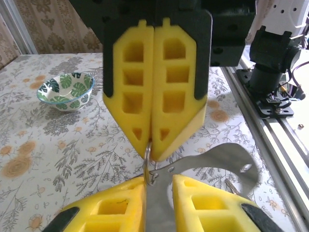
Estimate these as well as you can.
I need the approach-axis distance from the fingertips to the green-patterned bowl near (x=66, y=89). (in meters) 0.376 meters.
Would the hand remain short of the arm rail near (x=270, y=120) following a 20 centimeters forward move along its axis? Yep.
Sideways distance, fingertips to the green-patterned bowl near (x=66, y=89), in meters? 0.226 meters left.
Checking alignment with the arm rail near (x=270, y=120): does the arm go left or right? Right.
